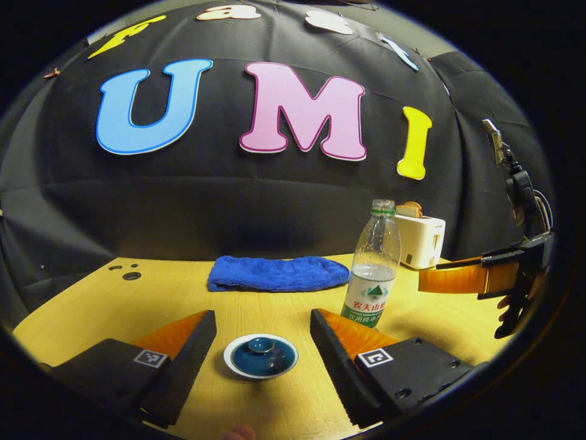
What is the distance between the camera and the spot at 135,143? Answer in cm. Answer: 31.4 cm
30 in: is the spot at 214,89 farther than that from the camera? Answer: no
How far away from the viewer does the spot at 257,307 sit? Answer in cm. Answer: 33.9 cm
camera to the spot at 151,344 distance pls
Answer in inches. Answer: 2.7 in
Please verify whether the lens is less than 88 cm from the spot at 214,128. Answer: yes
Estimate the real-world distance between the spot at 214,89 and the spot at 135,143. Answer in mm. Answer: 237 mm
